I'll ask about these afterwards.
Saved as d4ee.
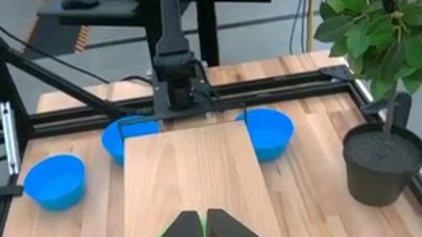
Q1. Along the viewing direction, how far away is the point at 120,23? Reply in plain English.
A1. Somewhere near 1.30 m.

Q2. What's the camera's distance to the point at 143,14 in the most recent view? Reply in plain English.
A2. Maybe 1.27 m.

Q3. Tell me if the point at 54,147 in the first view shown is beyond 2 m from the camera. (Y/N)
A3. N

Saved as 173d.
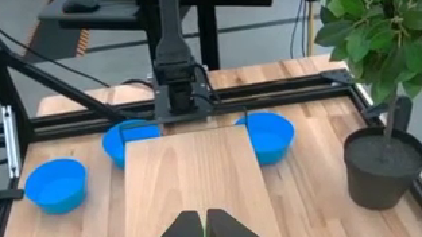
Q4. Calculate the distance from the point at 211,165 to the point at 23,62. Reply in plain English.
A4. The distance is about 0.46 m.

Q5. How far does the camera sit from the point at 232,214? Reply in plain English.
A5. I'd estimate 0.57 m.

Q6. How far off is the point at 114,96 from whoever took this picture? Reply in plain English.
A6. Roughly 1.07 m.

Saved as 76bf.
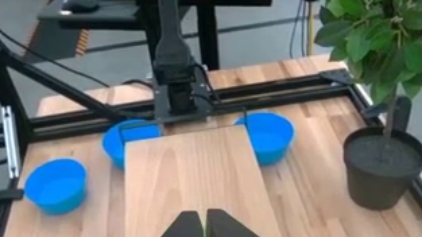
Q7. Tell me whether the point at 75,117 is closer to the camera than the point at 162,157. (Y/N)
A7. N

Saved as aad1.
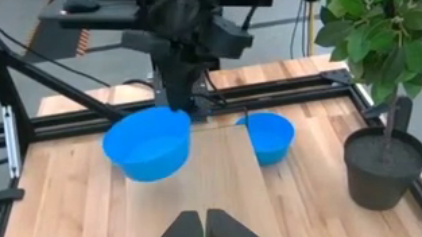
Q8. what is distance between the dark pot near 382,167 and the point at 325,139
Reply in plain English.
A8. 0.20 m

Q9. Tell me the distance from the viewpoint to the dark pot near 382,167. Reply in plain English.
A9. Its depth is about 0.71 m.

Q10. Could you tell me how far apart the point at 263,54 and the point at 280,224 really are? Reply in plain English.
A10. That's roughly 2.05 m.

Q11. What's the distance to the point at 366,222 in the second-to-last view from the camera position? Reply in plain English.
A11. About 0.73 m from the camera.

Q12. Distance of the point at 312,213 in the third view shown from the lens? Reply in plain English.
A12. I'd estimate 0.75 m.

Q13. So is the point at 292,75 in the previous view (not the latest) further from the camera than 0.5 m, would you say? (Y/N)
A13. Y

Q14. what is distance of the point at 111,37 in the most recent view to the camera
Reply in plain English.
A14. Roughly 3.13 m.

